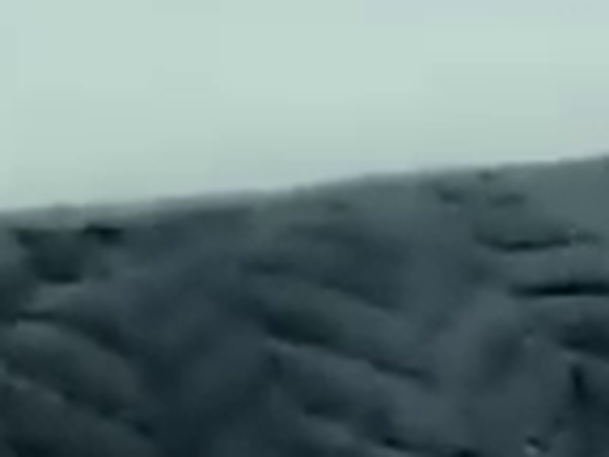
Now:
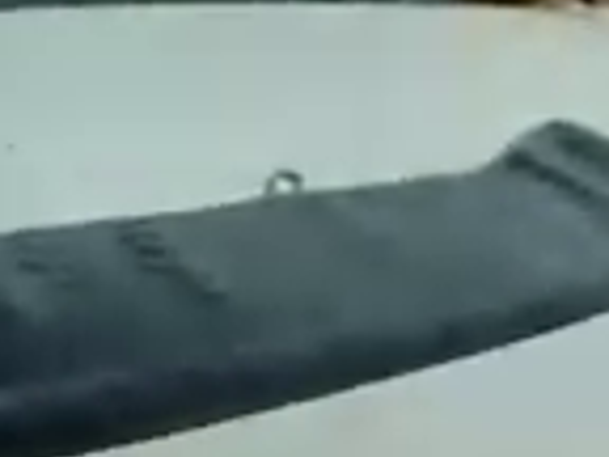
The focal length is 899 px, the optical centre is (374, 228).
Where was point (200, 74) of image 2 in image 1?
out of view
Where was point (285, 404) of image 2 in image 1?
out of view
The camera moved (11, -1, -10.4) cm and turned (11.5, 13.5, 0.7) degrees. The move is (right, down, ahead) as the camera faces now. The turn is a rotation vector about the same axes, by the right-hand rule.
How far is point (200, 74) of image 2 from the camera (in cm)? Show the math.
In image 1: out of view, so can't triangulate
Estimated depth: about 80.5 cm
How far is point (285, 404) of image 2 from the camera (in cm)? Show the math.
In image 1: out of view, so can't triangulate
Estimated depth: about 32.5 cm
